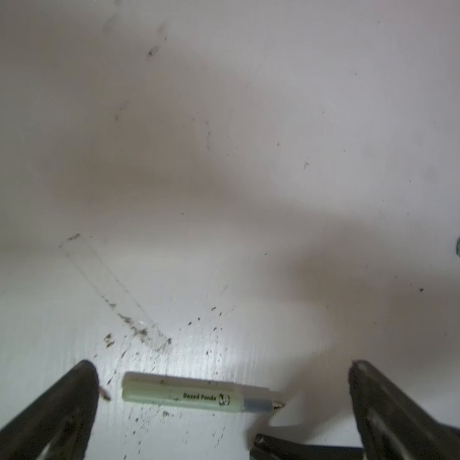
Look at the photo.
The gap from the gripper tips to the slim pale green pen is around four inches.
